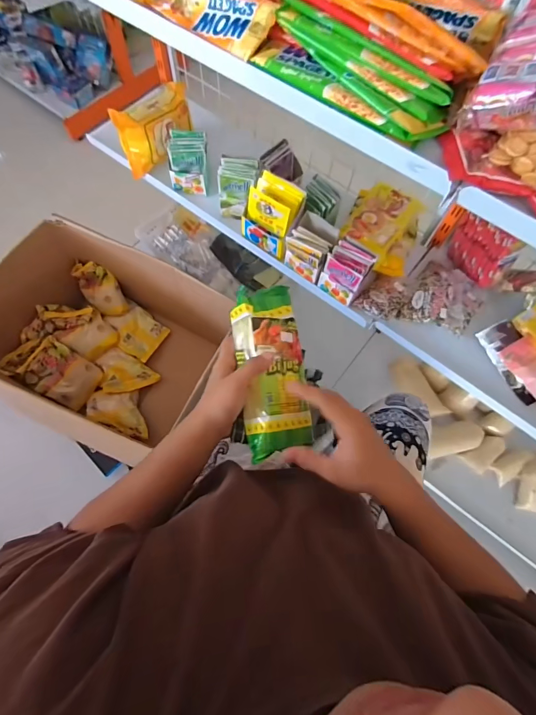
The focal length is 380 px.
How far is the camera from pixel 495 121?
1.395ft

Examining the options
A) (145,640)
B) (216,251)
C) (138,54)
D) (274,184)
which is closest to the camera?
(145,640)

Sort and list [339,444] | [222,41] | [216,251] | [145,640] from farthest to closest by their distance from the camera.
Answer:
1. [216,251]
2. [222,41]
3. [339,444]
4. [145,640]

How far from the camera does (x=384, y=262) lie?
2.574 ft

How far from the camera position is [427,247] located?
891 millimetres

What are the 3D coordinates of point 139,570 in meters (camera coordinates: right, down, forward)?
(-0.081, 0.135, 0.237)

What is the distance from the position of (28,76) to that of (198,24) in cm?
154.6

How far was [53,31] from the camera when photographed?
1517 millimetres

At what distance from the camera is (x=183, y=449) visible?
1.367ft

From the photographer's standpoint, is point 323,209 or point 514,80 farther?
point 323,209

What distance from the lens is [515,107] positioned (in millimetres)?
403

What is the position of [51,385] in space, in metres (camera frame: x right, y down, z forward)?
(-0.627, 0.082, 1.087)

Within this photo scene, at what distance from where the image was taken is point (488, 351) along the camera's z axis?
0.757 m

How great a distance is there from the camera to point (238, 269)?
44.53 inches

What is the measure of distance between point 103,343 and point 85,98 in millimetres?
1173

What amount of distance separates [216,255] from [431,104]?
0.746 m

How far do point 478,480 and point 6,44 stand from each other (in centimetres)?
254.7

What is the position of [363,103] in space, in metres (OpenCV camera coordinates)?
(0.124, -0.327, 0.484)

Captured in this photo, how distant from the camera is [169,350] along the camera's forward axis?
123.3cm

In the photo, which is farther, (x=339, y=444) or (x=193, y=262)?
(x=193, y=262)

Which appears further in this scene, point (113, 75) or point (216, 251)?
point (113, 75)

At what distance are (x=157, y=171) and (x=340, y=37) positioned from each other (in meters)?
0.564

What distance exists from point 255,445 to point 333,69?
0.495 metres
